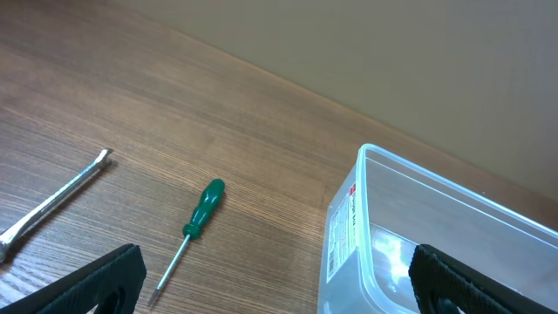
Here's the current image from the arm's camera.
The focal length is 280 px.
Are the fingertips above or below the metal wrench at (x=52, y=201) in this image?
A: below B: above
A
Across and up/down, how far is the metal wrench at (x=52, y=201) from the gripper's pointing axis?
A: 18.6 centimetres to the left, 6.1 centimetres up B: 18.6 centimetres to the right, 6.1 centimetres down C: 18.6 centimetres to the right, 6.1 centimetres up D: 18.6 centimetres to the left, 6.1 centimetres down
D
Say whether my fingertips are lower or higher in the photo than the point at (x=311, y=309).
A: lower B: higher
B
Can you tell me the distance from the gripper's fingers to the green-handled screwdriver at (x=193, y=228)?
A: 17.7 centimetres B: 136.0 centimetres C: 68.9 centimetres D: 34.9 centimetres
A
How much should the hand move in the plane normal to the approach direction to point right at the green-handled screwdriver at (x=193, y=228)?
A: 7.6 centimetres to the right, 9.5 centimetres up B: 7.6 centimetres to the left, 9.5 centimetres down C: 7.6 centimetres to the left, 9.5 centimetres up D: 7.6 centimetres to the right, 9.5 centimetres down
B
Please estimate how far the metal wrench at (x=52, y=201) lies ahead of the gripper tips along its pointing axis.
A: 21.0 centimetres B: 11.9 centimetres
B
